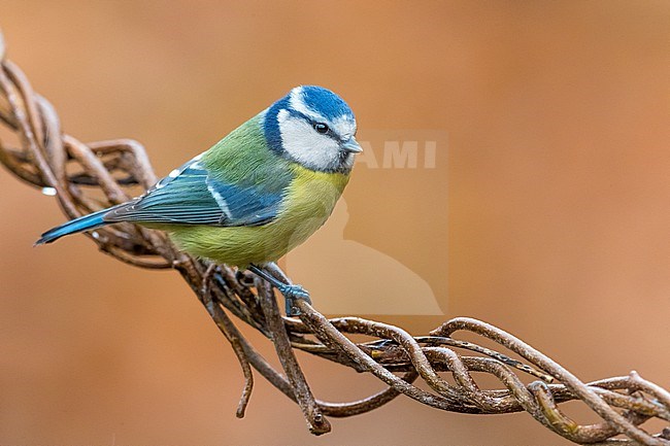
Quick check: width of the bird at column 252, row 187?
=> roughly 59 millimetres
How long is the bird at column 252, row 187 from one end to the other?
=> roughly 105 millimetres
